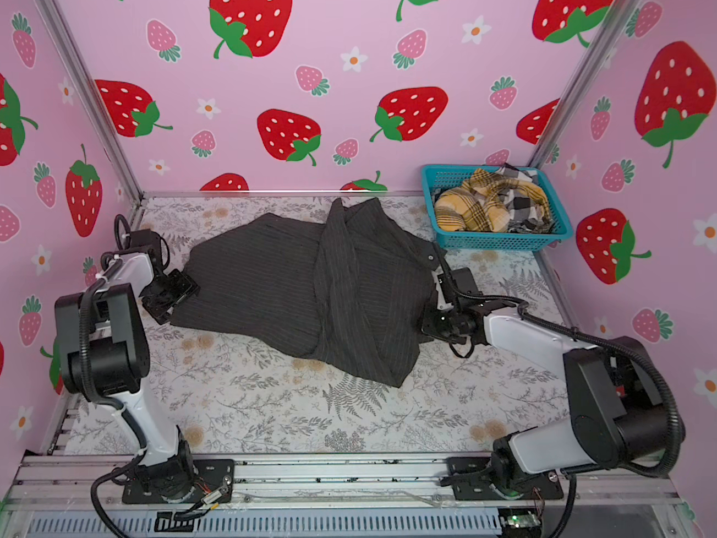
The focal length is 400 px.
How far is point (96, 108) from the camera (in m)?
1.004
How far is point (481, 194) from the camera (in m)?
1.117
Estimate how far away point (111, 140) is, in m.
1.081
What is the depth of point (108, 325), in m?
0.512
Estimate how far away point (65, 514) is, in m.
0.724
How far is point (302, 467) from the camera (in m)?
0.781
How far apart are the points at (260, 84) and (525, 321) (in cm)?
77.2
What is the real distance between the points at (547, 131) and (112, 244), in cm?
114.8
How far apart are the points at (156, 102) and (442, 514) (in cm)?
109.7
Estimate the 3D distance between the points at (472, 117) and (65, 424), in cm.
121.5
